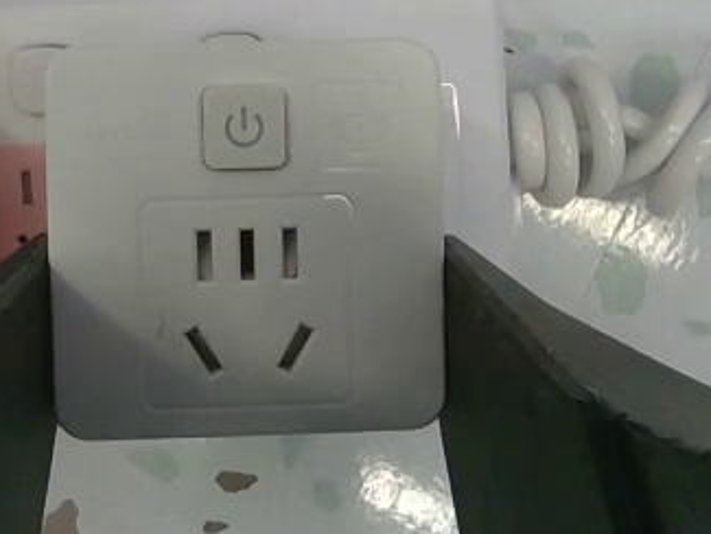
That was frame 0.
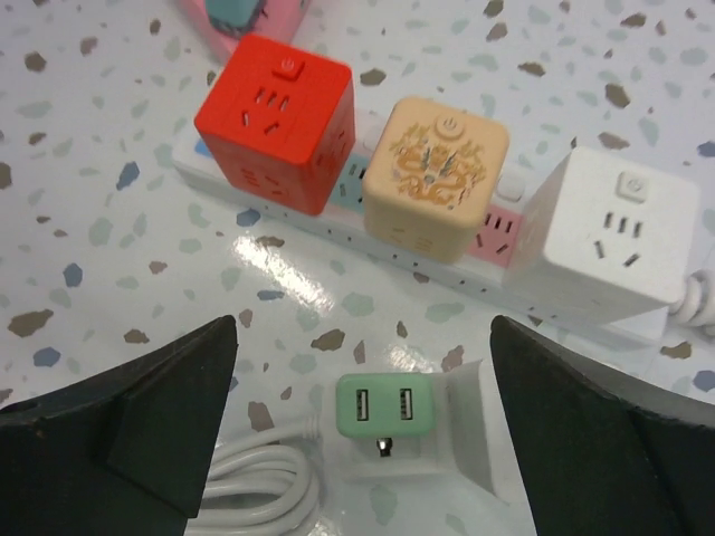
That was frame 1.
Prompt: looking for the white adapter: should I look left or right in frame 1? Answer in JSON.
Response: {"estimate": "right"}

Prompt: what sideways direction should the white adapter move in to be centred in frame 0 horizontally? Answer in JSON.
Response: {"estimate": "right"}

